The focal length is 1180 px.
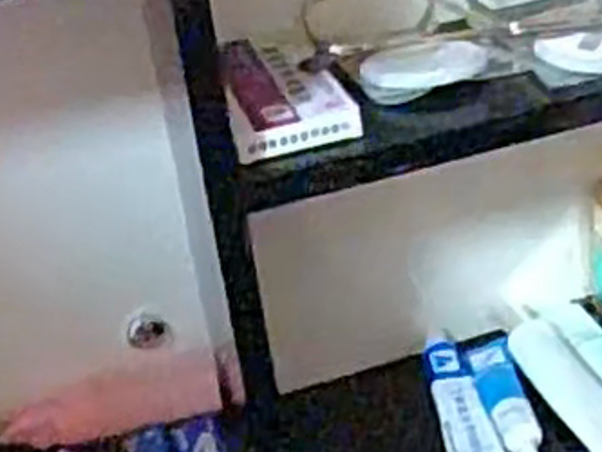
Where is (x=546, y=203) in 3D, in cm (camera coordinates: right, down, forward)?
(14.1, -1.3, 66.4)

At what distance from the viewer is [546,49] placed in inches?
20.36

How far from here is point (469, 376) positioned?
2.052 ft

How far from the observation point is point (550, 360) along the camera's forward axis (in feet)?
2.042

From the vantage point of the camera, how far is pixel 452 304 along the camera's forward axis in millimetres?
678

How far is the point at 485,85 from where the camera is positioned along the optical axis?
50.3cm

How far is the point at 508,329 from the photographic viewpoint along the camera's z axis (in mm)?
651

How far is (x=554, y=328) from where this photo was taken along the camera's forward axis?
644 millimetres

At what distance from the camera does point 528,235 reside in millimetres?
668

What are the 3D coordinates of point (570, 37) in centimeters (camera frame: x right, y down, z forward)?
(12.1, -8.4, 51.8)

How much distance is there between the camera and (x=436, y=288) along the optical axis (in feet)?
2.237

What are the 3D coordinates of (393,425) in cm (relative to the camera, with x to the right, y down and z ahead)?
(4.8, 10.3, 60.9)
